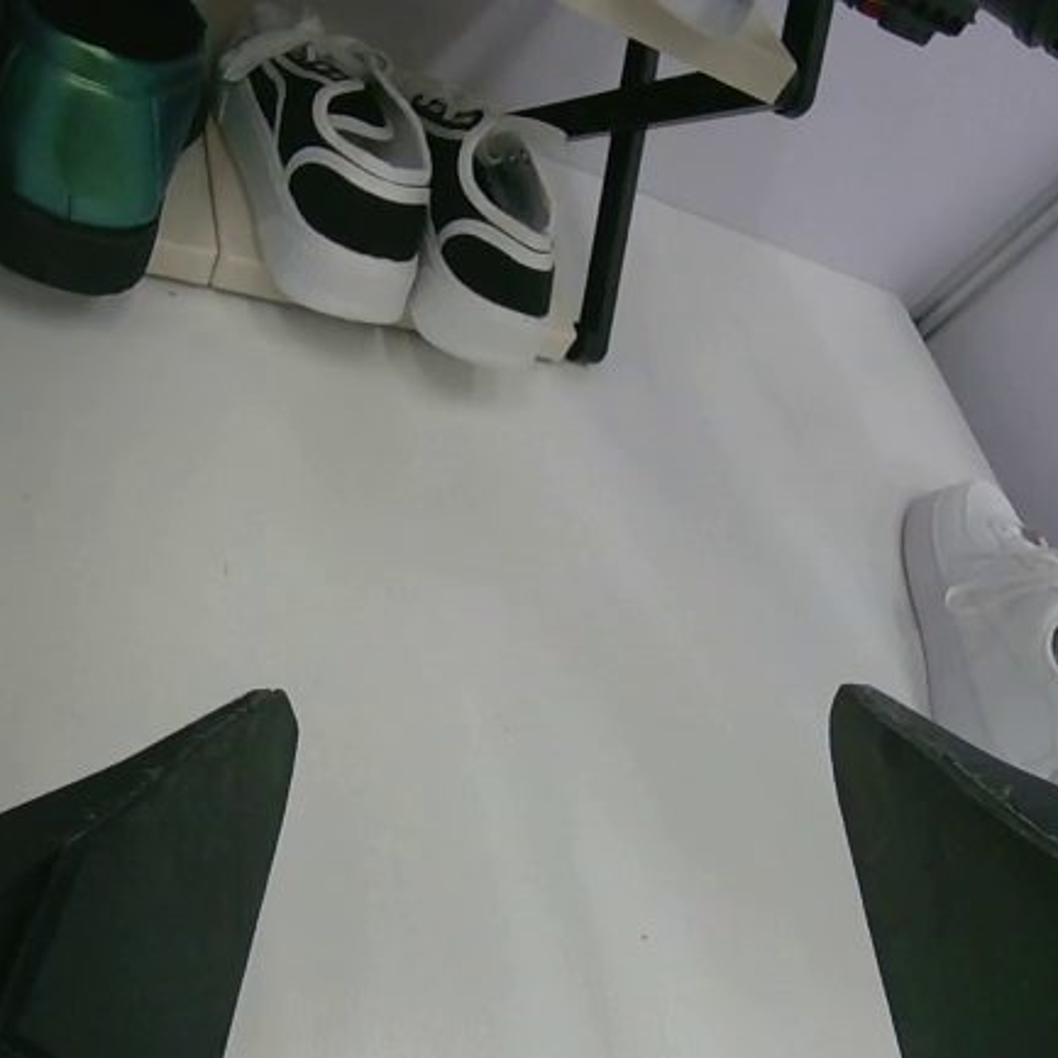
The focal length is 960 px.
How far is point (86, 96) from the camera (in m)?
0.370
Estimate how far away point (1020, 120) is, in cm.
87.2
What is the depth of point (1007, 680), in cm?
62.6
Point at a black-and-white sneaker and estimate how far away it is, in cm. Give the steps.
Pixel: (326, 140)
Opposite edges: (248, 188), (421, 134)
Apparent size = √((421 − 248)² + (188 − 134)²) = 181 px
Physical size ≈ 9.5 cm
Distance from the camera = focal length × physical size ÷ apparent size = 960 × 9.5 ÷ 181 = 50.4 cm
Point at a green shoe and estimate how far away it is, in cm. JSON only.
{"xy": [91, 111], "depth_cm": 37.4}
